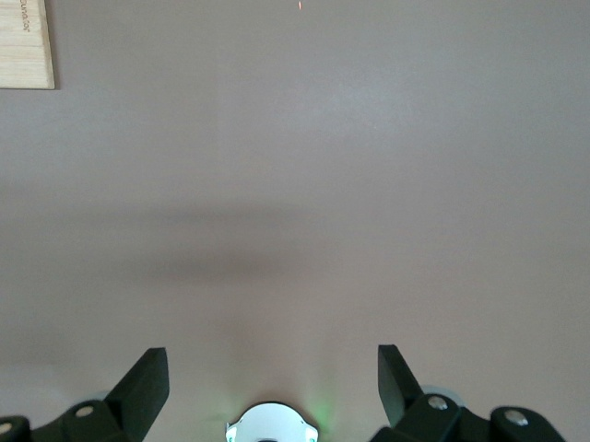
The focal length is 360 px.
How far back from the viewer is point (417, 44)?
580mm

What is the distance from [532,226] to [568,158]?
13.0 centimetres

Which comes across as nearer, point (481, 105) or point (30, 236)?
point (481, 105)

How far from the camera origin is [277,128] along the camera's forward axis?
0.613m

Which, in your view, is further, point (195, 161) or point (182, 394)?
point (182, 394)

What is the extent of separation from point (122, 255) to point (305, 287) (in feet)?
1.152

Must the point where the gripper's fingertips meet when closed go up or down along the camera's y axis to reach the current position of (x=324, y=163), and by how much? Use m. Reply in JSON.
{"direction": "up", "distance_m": 0.163}

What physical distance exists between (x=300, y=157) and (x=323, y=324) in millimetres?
322

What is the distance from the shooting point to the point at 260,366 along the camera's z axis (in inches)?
28.16

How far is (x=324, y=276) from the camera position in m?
0.670

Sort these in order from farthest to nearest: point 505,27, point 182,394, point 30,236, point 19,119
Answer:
point 182,394
point 30,236
point 19,119
point 505,27

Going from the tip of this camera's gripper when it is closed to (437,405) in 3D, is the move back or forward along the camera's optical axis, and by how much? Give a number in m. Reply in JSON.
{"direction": "back", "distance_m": 0.062}

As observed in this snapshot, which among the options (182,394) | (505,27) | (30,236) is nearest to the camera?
(505,27)

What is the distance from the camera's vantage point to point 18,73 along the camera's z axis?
1.945 feet

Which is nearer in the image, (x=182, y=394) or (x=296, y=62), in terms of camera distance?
(x=296, y=62)

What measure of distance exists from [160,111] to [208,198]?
16.8 cm

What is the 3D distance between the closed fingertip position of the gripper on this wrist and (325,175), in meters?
0.491

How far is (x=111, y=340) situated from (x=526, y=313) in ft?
2.678

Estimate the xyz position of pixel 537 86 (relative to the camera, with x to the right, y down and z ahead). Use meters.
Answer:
(0.402, -0.228, 0.590)

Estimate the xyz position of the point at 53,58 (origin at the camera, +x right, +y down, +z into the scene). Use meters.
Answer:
(-0.410, -0.275, 0.592)

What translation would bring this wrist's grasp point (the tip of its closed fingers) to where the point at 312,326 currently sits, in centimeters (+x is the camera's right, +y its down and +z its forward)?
(4.1, 14.3, 53.0)

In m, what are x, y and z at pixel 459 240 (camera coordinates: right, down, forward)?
(0.297, 0.034, 0.650)

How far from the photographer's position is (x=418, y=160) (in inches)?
24.43

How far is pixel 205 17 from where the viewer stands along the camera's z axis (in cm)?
57.7

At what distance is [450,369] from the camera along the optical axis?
0.708 meters

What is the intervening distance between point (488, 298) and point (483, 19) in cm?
48.8

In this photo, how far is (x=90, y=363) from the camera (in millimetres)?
721
